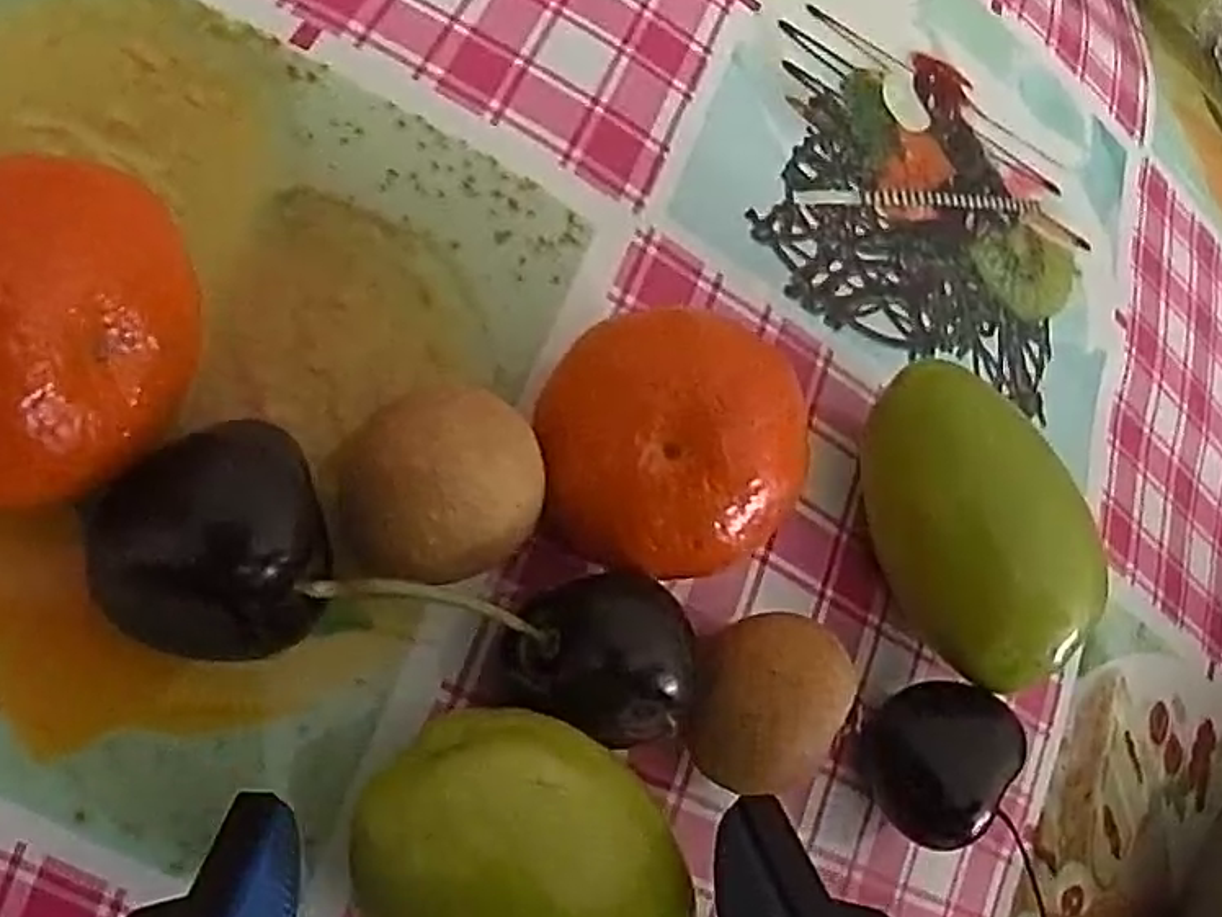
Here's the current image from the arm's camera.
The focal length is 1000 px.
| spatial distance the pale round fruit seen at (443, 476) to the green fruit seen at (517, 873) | 46 millimetres |
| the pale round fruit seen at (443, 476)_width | 25 millimetres |
